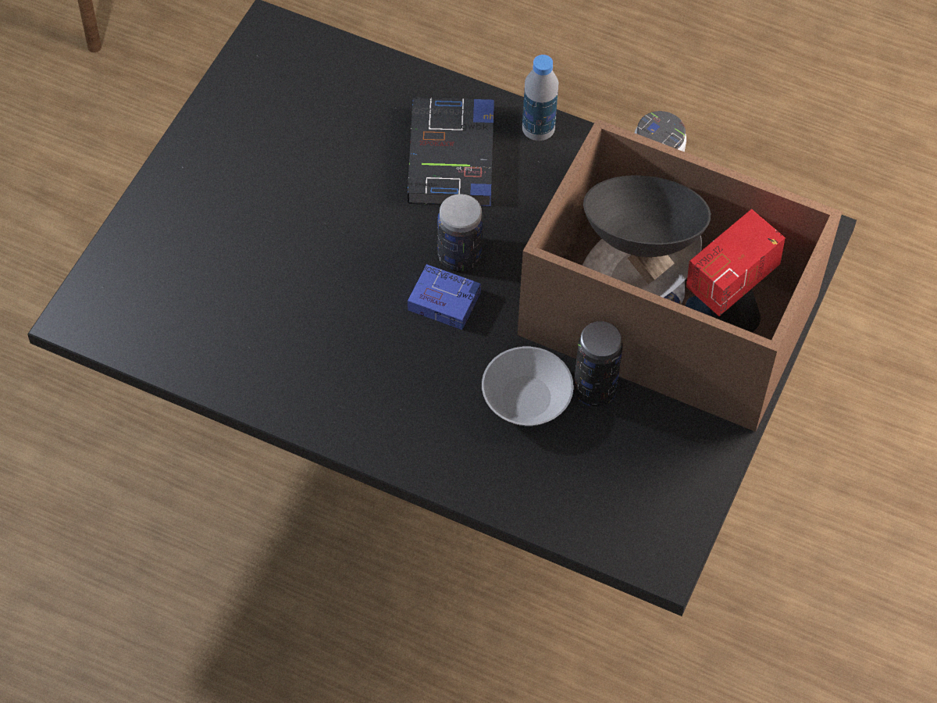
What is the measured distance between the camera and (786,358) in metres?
3.048

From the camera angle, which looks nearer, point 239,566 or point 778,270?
point 778,270

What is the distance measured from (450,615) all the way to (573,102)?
3.789 ft

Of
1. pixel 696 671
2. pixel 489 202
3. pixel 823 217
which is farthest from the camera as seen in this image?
pixel 696 671

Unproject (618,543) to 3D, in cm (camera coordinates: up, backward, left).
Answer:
(-26.9, -292.9, -21.0)

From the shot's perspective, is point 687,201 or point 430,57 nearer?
point 687,201

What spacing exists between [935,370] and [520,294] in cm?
118.6

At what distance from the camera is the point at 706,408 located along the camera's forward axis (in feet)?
9.967

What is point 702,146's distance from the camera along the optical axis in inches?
163.60

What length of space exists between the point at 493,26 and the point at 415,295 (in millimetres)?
1344

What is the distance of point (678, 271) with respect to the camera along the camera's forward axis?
3012 mm

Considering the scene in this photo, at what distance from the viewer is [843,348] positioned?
390.9cm

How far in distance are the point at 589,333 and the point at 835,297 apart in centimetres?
115.7

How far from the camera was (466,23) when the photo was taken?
431.5cm

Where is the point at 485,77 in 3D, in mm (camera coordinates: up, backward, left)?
(555, -4239, -34)

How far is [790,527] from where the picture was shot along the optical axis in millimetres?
3709

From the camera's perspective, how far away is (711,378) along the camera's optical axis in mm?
2967
